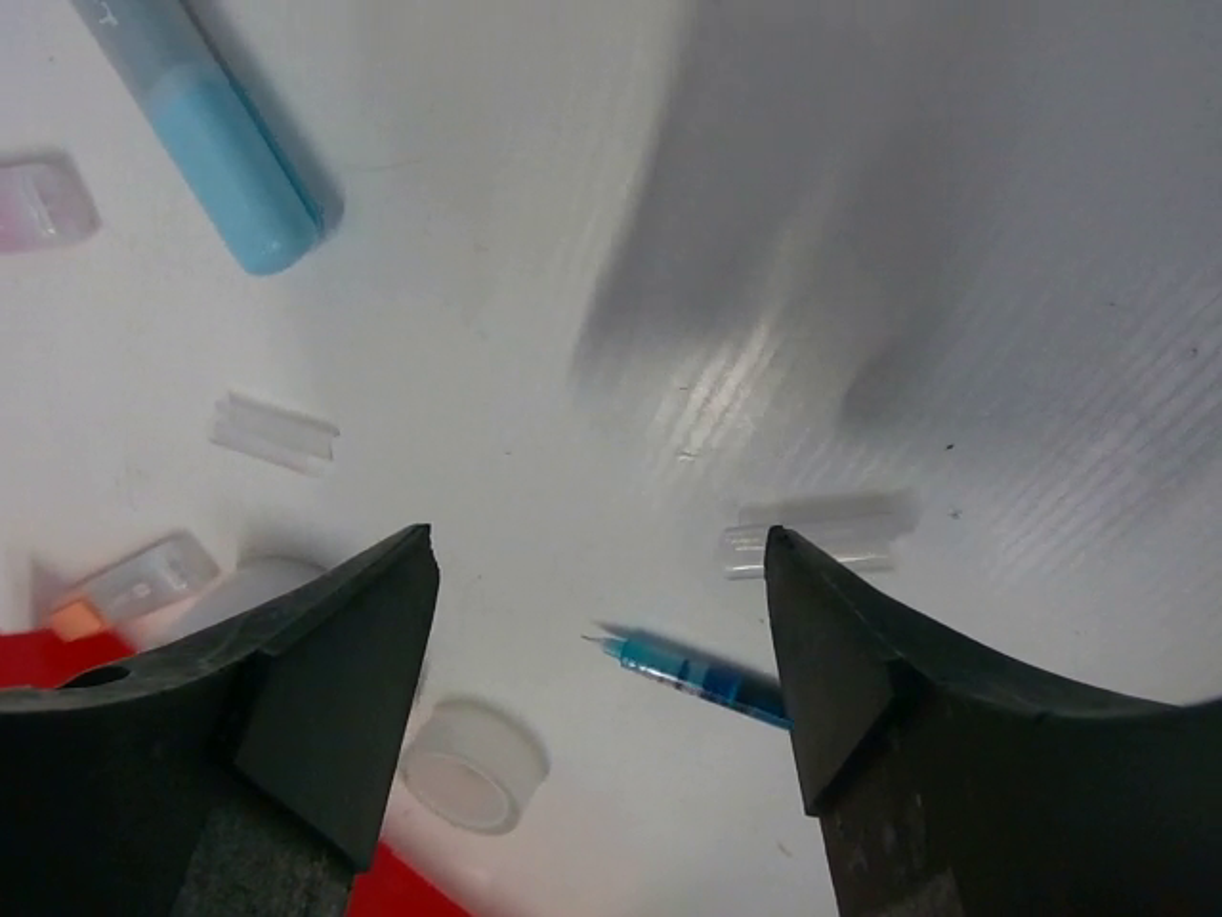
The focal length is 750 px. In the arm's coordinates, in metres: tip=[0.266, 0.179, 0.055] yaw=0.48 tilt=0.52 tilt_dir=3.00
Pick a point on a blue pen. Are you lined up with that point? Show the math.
Blue pen: at (642, 654)
Spot straight below the gripper: (682, 441)
Gap right in the picture ≈ -0.007 m
Gap up in the picture ≈ -0.072 m
Picture right, in the arm's axes = (cos(yaw), sin(yaw)) = (cos(0.48), sin(0.48)) = (0.887, 0.462)
Picture up, in the arm's axes = (-sin(yaw), cos(yaw)) = (-0.462, 0.887)
Move = gap right × picture right + gap up × picture up = -0.007 × (0.887, 0.462) + (-0.072) × (-0.462, 0.887) = (0.027, -0.067) m
Target = tip + move = (0.266, 0.179) + (0.027, -0.067) = (0.293, 0.112) m
Distance to move = √(0.027² + (-0.067)²) = 0.072 m
Lined up (within 0.02 m)? 0.072 ≥ 0.02, so no
